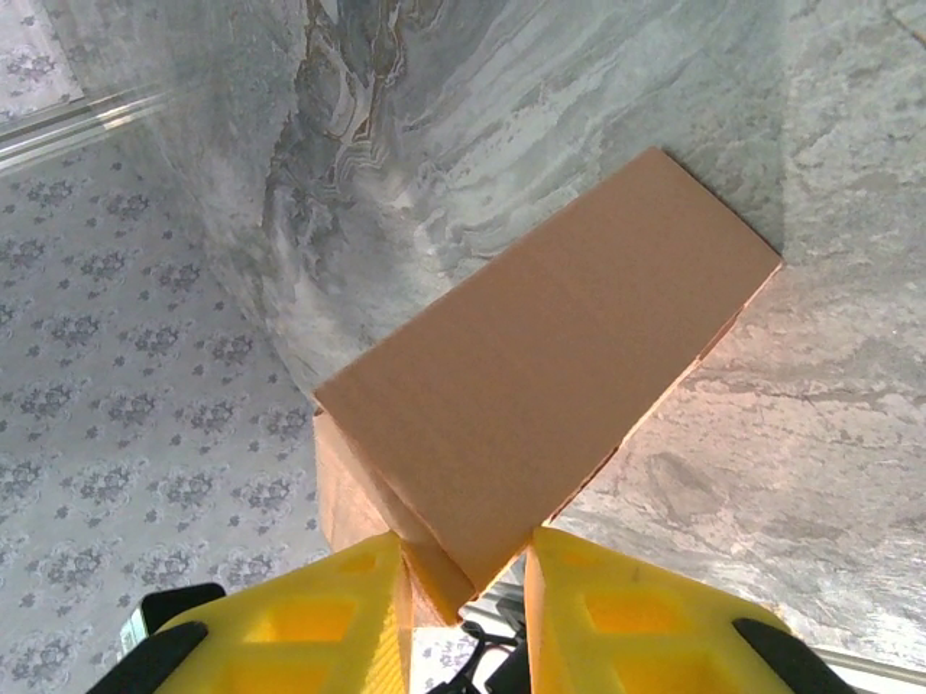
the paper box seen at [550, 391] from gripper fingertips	3.1 centimeters
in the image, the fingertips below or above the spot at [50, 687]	above
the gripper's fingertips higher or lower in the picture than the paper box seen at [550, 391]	lower
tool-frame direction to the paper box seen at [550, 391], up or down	up
